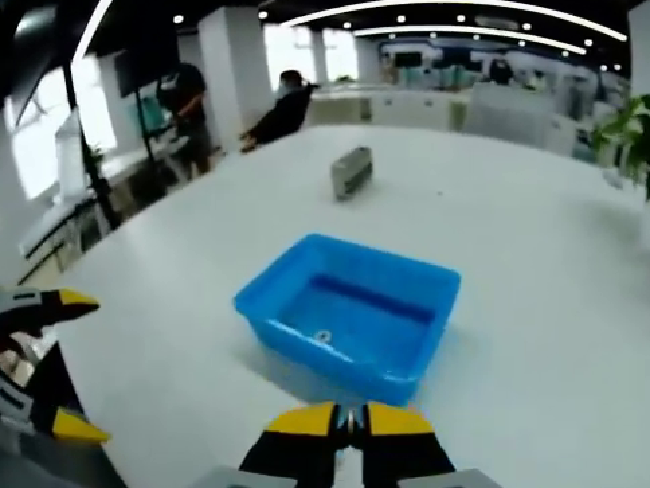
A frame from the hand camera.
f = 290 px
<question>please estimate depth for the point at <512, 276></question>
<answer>28.7 cm</answer>
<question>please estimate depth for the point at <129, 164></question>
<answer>166.8 cm</answer>
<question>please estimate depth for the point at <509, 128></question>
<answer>111.5 cm</answer>
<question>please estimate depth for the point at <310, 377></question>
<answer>22.7 cm</answer>
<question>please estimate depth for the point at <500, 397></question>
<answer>17.5 cm</answer>
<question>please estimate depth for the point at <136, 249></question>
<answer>48.0 cm</answer>
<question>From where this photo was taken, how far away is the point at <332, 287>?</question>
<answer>31.1 cm</answer>
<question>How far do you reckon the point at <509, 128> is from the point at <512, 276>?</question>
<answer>123.9 cm</answer>
